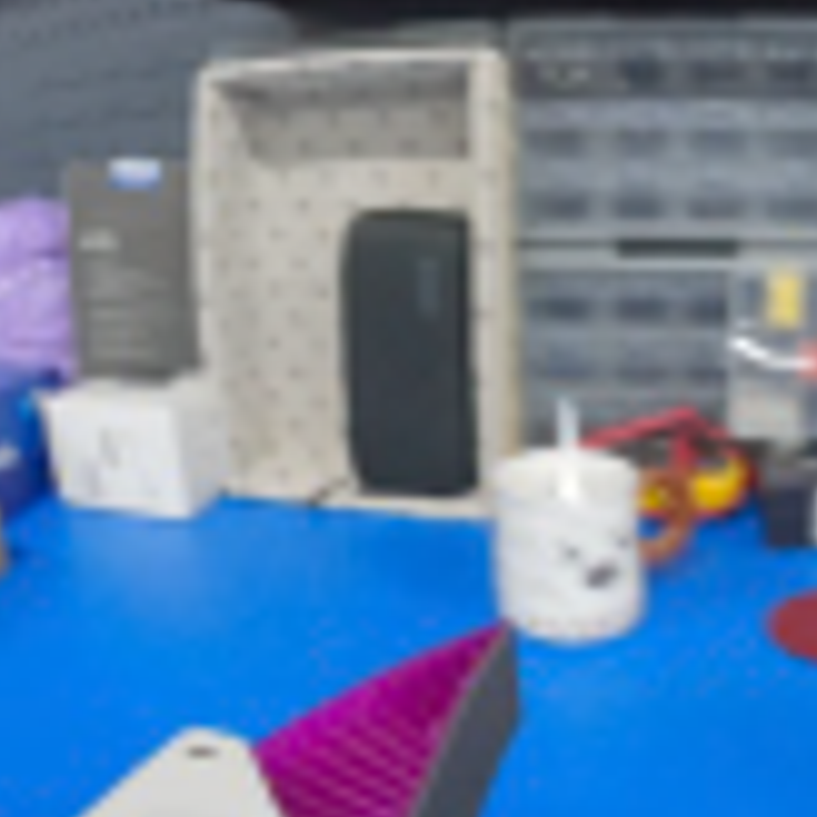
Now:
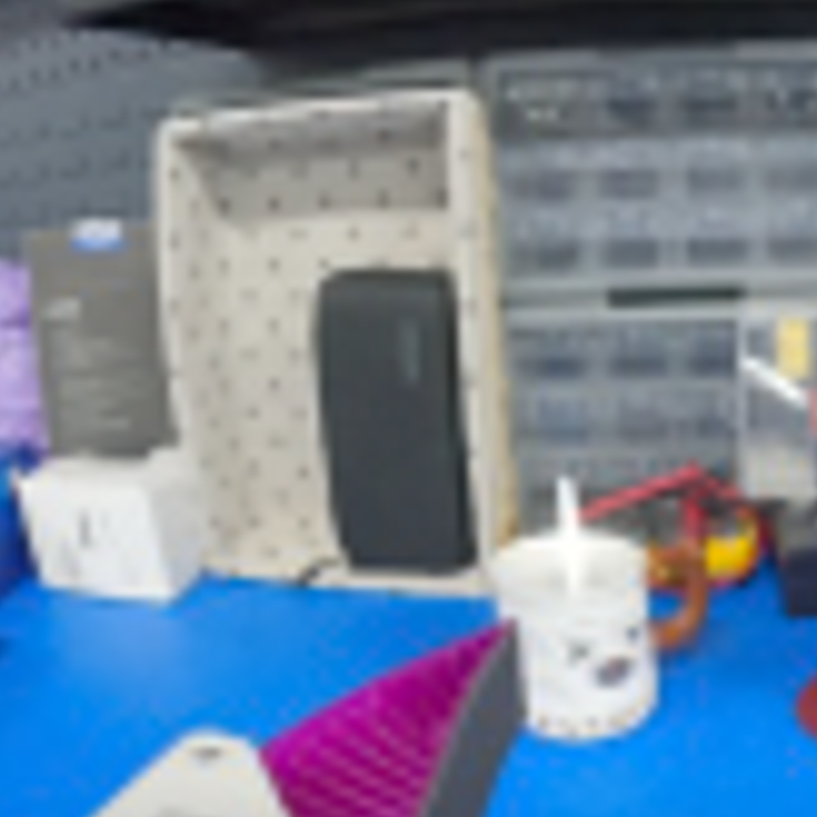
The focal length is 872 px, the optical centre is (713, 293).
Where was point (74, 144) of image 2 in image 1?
[119, 82]
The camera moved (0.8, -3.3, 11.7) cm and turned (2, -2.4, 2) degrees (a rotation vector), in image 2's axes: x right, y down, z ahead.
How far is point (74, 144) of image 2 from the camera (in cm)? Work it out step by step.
Same point in image 1: (119, 82)
Lens distortion: too large to triangulate
Estimated depth ≈ 65.9 cm
